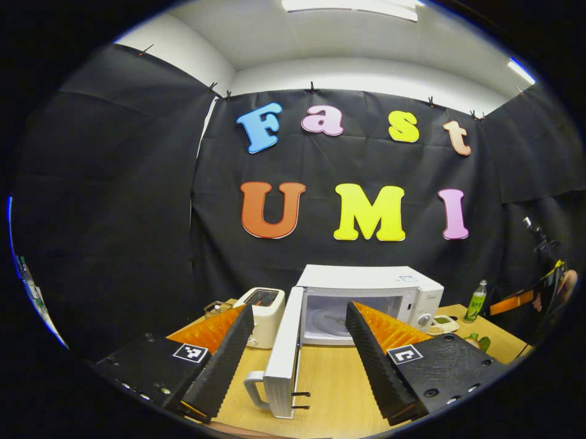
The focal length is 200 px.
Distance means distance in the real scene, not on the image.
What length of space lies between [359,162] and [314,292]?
70.5cm

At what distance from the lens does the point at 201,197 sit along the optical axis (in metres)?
0.909

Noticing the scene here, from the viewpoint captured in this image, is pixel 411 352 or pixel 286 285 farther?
pixel 286 285

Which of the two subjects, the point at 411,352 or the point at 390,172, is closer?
the point at 411,352

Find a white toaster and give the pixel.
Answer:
(263, 314)

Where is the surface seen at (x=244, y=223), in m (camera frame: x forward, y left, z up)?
(0.894, 0.228, -0.021)

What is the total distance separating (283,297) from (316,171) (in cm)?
63.7

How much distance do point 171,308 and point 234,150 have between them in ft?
3.127

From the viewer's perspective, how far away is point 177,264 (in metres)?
0.794

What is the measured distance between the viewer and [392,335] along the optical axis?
0.079 m

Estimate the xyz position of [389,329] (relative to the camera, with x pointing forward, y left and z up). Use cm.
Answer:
(8.6, -5.5, -7.3)

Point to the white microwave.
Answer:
(370,299)

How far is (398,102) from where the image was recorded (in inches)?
32.35

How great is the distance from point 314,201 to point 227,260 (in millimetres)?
517

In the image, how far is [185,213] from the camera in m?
0.849

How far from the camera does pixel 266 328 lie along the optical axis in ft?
1.402

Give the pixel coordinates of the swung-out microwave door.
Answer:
(284,360)

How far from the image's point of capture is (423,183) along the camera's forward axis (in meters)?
0.769

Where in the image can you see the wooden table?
[339, 390]

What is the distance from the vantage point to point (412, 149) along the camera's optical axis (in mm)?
799

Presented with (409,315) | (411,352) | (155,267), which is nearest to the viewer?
(411,352)
